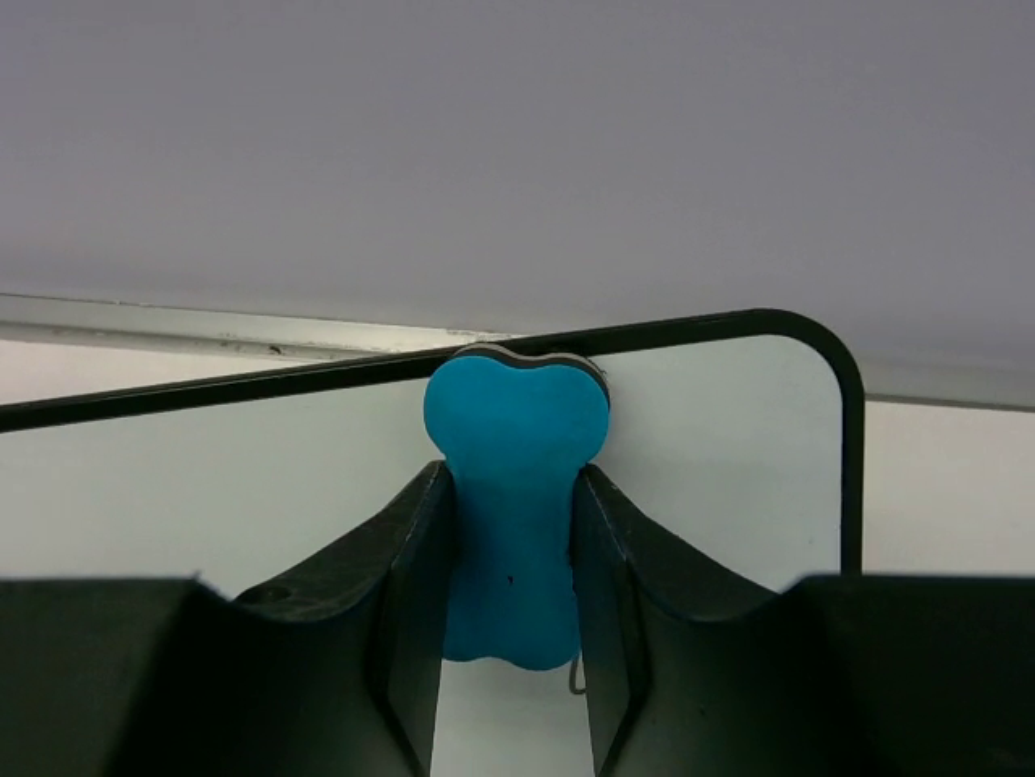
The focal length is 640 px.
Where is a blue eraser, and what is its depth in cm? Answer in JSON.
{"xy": [515, 470], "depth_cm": 13.2}
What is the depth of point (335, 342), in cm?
40.2
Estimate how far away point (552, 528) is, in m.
0.133
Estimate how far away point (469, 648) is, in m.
0.136
